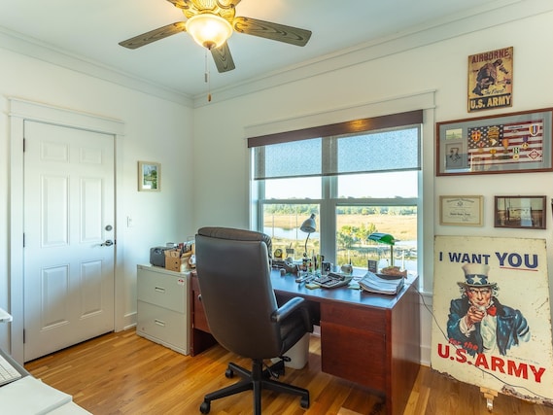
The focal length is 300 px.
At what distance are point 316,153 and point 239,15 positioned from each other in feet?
4.26

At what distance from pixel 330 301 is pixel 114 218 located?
7.55 feet

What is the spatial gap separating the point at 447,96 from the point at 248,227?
215 cm

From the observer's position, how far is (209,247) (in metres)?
1.67

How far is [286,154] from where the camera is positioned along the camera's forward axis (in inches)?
120

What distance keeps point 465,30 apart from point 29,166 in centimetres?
348

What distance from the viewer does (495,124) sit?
2.04 metres

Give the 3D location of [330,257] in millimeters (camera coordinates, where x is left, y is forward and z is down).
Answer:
(-508, 2782, 464)

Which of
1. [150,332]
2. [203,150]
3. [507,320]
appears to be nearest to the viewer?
[507,320]

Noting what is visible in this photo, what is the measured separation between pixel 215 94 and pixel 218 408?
3072 millimetres

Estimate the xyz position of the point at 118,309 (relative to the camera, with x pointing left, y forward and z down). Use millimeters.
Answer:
(1600, 2964, 1030)

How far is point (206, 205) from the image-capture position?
3.61m

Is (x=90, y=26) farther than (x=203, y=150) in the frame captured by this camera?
No

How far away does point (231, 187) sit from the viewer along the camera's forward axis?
3373 mm

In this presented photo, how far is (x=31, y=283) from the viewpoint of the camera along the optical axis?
2397mm

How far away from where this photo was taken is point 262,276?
1.55m

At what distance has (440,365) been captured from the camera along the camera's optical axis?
2.03 m

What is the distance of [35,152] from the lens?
7.89ft

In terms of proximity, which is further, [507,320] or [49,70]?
[49,70]

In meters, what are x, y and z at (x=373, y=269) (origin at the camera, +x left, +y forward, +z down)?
(-0.75, 2.31, 0.48)

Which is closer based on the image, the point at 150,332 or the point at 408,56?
the point at 408,56

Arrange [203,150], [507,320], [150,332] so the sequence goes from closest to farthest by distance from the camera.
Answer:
[507,320], [150,332], [203,150]

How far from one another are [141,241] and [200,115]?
1.67 m
